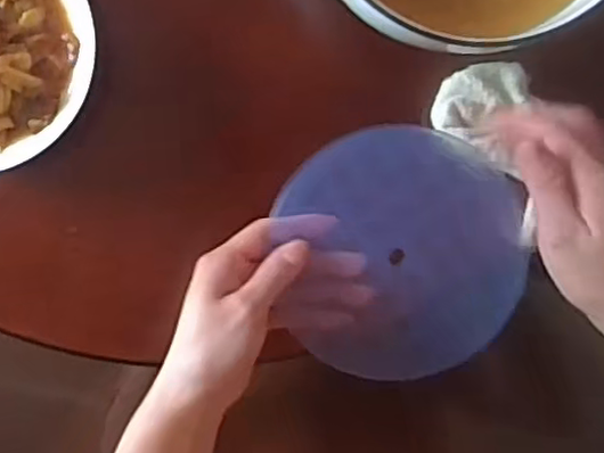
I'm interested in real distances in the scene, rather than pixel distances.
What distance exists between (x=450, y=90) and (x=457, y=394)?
43.8 centimetres

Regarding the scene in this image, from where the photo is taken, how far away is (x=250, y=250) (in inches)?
16.66

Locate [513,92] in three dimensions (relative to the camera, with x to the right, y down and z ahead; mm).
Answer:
(140, -92, 512)

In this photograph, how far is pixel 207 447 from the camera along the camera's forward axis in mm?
413

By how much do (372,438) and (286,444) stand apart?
0.083m

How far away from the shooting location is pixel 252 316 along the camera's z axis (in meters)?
0.401

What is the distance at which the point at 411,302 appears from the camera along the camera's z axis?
45.5cm

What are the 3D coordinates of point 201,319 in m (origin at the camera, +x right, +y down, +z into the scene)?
(-0.059, 0.053, 0.404)

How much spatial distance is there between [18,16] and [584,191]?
0.373 meters

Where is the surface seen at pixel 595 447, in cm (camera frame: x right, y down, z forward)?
(27.4, 21.1, 75.4)

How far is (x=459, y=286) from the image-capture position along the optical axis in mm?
462

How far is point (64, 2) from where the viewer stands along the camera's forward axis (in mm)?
463

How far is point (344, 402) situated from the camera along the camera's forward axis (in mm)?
666

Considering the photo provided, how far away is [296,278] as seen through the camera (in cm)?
42.4

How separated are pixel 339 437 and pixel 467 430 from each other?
9.38 inches

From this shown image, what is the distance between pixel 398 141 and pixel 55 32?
24.5 cm

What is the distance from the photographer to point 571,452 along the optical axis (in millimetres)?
773
